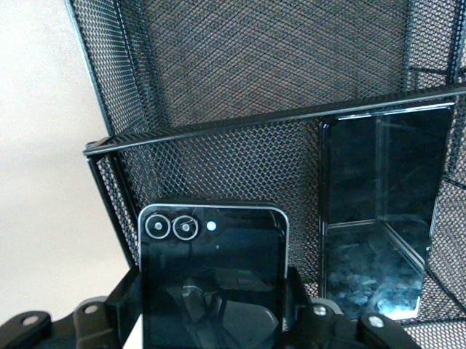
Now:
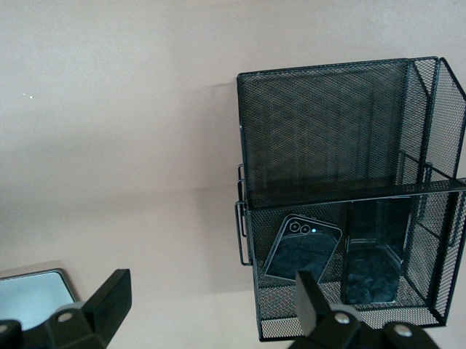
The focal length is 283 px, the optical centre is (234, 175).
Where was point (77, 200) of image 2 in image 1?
out of view
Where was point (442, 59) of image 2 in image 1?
out of view
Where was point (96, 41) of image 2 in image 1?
out of view
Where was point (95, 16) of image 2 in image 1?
out of view
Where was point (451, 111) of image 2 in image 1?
out of view
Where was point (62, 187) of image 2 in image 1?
out of view
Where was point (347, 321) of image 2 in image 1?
on the gripper
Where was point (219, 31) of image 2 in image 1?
out of view
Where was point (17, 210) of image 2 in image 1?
out of view
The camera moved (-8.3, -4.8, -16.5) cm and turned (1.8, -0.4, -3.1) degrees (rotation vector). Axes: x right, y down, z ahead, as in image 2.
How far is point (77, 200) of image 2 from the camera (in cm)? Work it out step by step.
In image 1: out of view, so can't triangulate
Depth: about 46.0 cm
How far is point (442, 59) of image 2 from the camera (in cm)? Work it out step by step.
In image 1: out of view, so can't triangulate
Depth: about 32.5 cm
